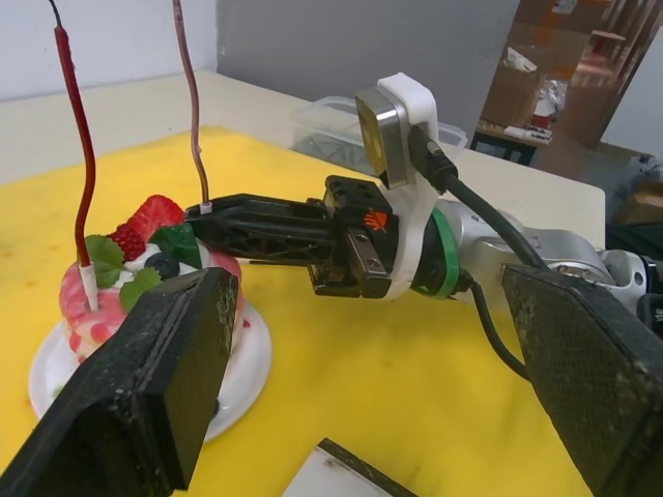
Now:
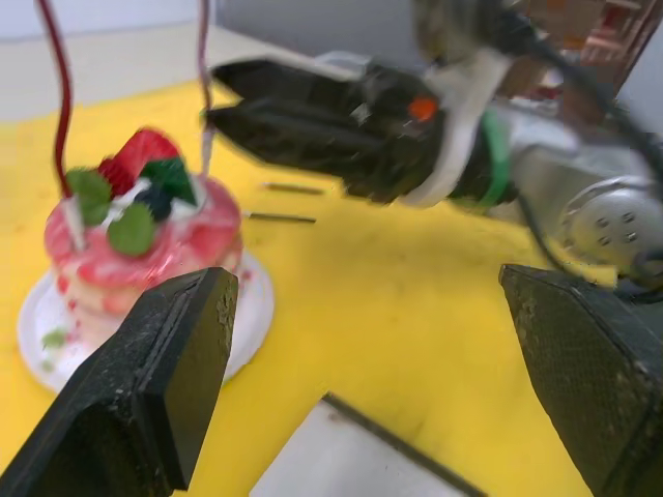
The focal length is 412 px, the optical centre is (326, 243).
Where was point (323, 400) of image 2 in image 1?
[319, 446]
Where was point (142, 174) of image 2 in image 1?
[153, 239]
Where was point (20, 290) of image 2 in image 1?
[31, 344]
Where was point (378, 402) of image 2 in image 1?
[374, 447]
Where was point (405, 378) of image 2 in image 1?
[400, 422]
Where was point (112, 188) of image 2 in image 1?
[125, 253]
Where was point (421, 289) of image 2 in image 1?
[414, 332]
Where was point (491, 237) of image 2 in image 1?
hidden
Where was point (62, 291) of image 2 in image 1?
[74, 348]
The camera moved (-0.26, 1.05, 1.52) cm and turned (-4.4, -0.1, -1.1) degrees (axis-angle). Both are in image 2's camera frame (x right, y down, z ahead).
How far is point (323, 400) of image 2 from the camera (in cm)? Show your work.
Match in image 1: (319, 446)
Lens distortion: small
Corrected for the turn = (319, 446) rotated by (4.4, 0.1, 1.1) degrees = (316, 408)
Shift in y = 408 − 400 = 8 px, too small to triangulate
Estimated depth ≈ 19.7 cm
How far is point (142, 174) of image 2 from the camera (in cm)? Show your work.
Match in image 1: (153, 239)
Lens distortion: small
Corrected for the turn = (153, 239) rotated by (4.4, 0.1, 1.1) degrees = (154, 204)
Shift in y = 204 − 174 = 30 px
Pixels from centre = 204 − 243 = -39 px
Depth = (focal length × move down − pixels from centre × move ahead) ÷ shift = (412 × 1.05 − (-39) × 1.52) ÷ 30 = (432.6 − (-59.28)) ÷ 30 = 491.88 ÷ 30 = 16.4 cm
